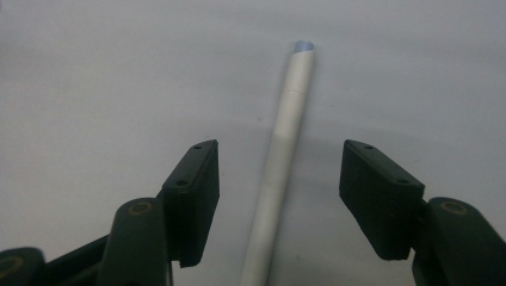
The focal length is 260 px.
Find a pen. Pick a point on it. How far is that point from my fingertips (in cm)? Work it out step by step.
Where the fingertips would meet: at (273, 157), depth ≈ 11.2 cm
Pen: at (281, 161), depth ≈ 13.7 cm
Forward = object depth − fingertip depth = 13.7 − 11.2 = 2.5 cm
Right of the fingertips ≈ 0.6 cm
Down from the fingertips ≈ 0.3 cm
Total distance = √(forward² + right² + down²) = √(2.5² + 0.6² + 0.3²) = 2.6 cm
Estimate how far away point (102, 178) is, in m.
0.14
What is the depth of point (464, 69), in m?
0.14
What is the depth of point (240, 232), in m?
0.14
